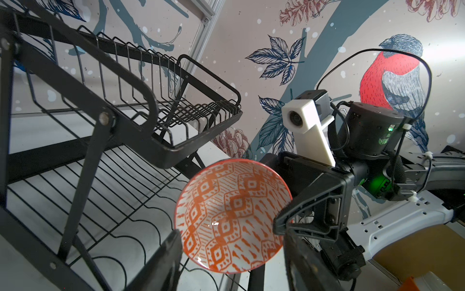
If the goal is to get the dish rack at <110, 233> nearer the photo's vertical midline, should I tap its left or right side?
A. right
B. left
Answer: B. left
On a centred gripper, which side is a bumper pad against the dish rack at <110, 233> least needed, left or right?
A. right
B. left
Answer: A. right
